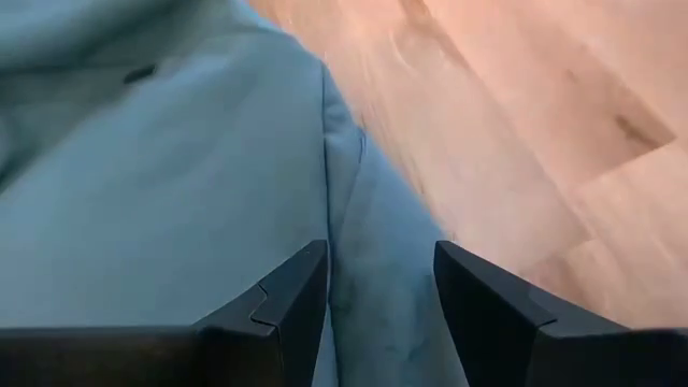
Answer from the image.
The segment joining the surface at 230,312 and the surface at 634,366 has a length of 5.9 centimeters.
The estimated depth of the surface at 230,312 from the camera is 6.2 centimeters.
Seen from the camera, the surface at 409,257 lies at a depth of 13.1 centimeters.
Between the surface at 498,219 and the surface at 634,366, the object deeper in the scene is the surface at 498,219.
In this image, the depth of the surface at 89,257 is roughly 15.6 centimeters.
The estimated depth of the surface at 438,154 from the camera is 16.4 centimeters.
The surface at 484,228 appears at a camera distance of 14.4 centimeters.
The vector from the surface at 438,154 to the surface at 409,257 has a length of 5.8 centimeters.
